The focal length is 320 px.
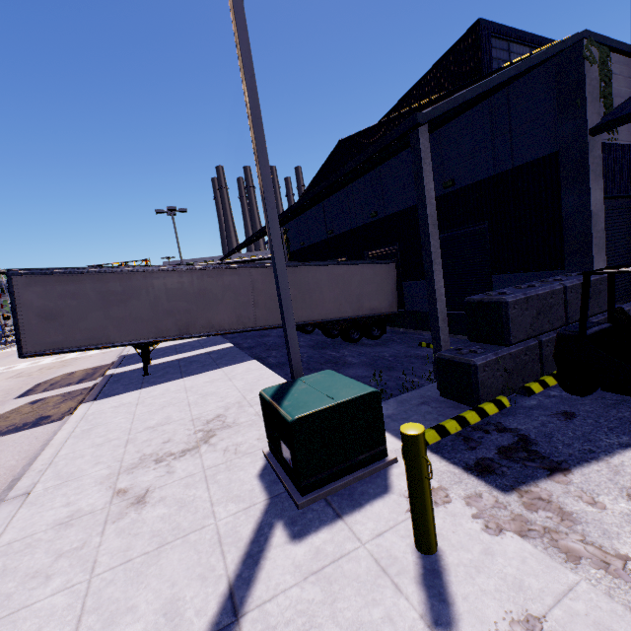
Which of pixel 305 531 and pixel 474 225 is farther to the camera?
pixel 474 225

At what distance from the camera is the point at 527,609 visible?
236 cm

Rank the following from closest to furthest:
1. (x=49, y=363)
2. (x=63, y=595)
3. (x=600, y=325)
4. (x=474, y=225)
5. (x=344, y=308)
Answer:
(x=63, y=595), (x=600, y=325), (x=474, y=225), (x=344, y=308), (x=49, y=363)

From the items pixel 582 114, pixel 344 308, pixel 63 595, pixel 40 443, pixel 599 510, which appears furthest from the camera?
pixel 344 308

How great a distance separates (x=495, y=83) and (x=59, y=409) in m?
14.9

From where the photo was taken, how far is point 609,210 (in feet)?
32.2

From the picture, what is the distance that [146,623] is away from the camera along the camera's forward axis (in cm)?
268

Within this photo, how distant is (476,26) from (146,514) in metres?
16.5

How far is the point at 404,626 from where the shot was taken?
93.3 inches

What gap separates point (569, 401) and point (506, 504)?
123 inches

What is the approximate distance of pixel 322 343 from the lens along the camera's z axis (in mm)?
16391

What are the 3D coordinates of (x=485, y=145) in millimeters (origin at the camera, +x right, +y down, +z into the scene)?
(5997, -5997, 11125)

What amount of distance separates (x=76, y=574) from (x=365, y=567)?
3009 millimetres

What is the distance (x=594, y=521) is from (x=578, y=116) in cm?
1014

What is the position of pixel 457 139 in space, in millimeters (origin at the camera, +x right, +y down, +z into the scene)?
(5429, -6707, 12023)

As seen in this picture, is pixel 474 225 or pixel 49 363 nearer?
pixel 474 225

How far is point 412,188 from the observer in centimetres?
1450

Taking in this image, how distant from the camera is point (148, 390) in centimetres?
970

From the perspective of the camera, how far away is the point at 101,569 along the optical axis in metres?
3.31

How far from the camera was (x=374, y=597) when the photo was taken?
8.55 feet

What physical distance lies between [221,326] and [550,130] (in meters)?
12.7

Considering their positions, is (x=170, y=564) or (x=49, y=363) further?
(x=49, y=363)

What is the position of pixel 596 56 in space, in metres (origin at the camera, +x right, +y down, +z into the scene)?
(7.54, -6.93, 8.45)
